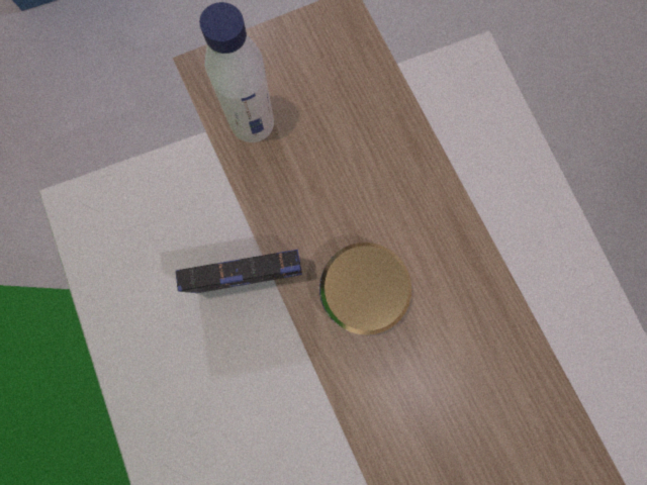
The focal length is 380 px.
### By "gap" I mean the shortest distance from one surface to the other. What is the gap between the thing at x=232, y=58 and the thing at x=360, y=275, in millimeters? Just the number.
144

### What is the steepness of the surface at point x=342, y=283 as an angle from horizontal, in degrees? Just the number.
0

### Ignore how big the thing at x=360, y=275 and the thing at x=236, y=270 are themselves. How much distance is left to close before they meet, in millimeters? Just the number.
18

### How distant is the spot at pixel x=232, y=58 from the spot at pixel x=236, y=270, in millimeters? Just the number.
164

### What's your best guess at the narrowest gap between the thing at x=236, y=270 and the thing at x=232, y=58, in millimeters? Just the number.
128

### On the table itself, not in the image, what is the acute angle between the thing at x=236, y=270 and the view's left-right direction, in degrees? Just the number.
10

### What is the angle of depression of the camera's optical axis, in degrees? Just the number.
81

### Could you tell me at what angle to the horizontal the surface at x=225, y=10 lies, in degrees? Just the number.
0

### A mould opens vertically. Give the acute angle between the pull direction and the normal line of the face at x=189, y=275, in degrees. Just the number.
0

